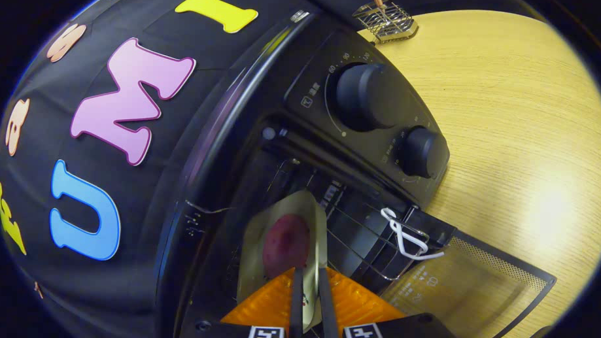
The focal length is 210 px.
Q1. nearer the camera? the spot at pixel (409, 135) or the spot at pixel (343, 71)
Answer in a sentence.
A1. The spot at pixel (343, 71) is in front.

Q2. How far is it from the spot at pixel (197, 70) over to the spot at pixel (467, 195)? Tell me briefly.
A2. Estimated: 672 millimeters.

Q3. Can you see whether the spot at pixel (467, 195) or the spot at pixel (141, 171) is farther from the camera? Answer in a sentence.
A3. The spot at pixel (141, 171) is deeper.

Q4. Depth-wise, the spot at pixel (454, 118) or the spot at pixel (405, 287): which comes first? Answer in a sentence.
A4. Pretty sure it's the spot at pixel (405, 287).

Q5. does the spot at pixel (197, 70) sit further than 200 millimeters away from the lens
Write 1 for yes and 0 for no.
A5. 1

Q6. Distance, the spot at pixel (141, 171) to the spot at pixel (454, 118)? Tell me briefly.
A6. About 667 millimeters apart.

